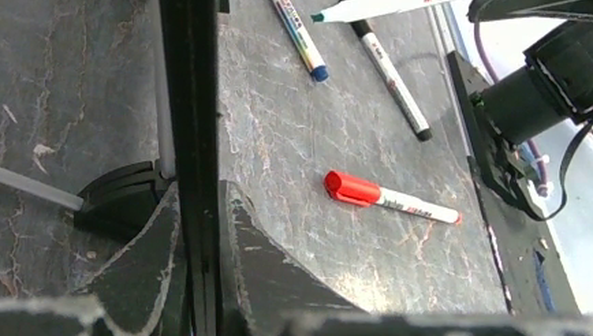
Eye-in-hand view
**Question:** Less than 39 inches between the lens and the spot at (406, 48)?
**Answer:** Yes

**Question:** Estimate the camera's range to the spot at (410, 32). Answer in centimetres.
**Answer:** Maybe 62.0 centimetres.

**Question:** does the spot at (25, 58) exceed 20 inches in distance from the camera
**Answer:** No

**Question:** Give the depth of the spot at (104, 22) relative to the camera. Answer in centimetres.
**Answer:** 26.4 centimetres.

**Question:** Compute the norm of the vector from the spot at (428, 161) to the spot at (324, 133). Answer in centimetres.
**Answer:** Around 13.0 centimetres.

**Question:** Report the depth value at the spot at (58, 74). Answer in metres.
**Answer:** Somewhere near 0.226 metres.

